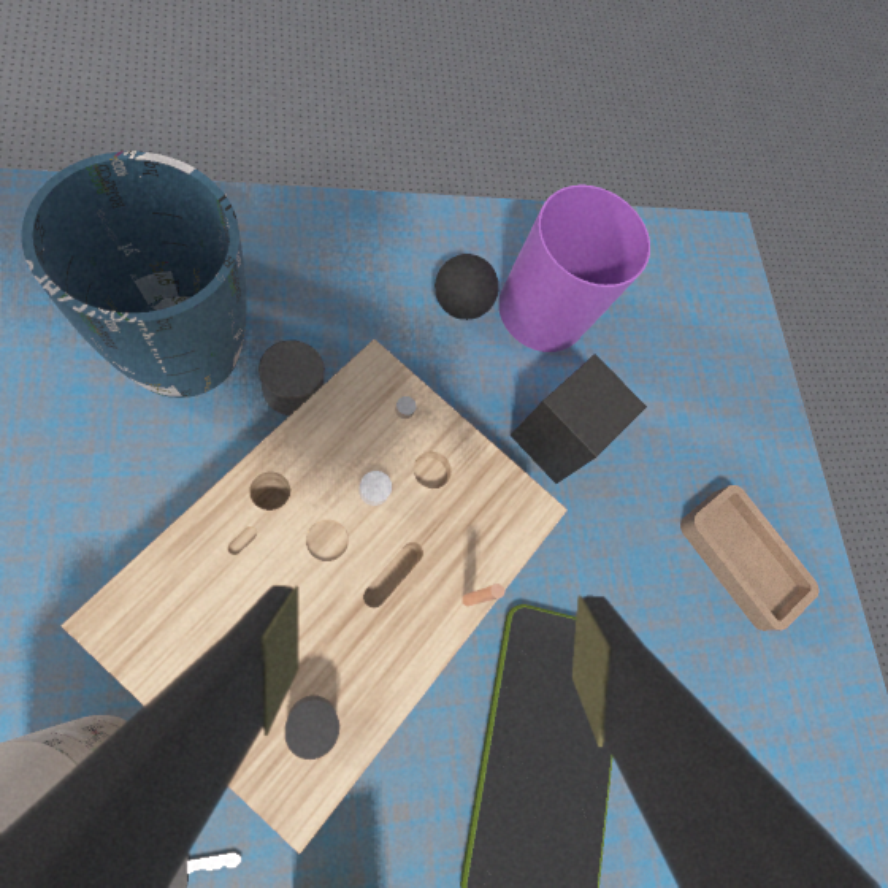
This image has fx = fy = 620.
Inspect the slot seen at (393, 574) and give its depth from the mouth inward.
1.8 cm

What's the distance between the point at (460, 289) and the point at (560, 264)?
9.4 cm

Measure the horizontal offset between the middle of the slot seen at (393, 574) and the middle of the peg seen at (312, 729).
7.2 cm

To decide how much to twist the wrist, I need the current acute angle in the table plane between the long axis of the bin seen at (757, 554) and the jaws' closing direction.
52°

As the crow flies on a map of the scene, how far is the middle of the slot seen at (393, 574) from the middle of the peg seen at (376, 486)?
4.2 cm

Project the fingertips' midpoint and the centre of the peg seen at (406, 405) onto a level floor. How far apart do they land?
11.4 cm

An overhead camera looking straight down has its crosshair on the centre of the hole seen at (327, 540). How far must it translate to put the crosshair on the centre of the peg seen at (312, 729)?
7.9 cm

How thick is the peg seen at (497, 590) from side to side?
0.6 cm

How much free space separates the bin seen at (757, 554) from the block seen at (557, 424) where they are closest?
7.6 cm

